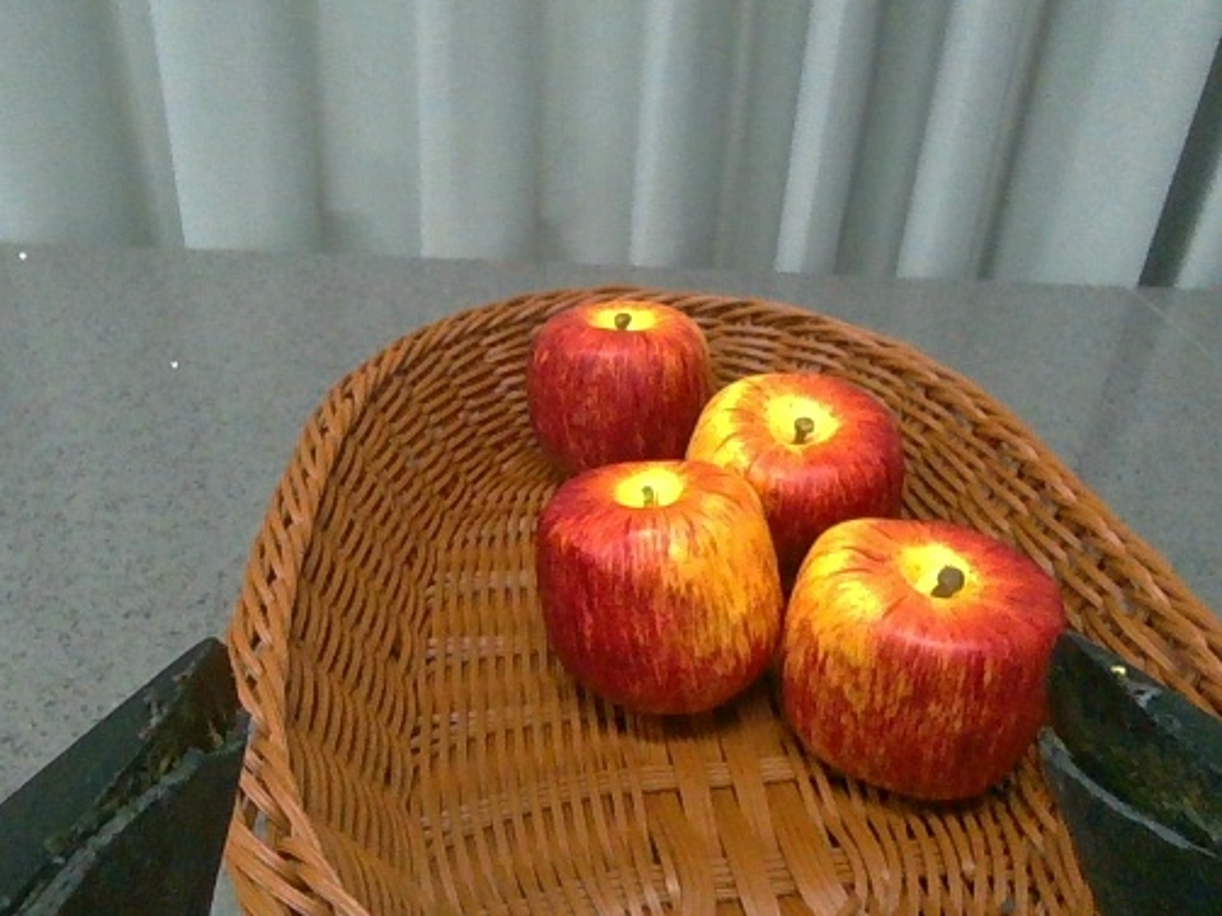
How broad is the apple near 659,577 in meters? 0.064 metres
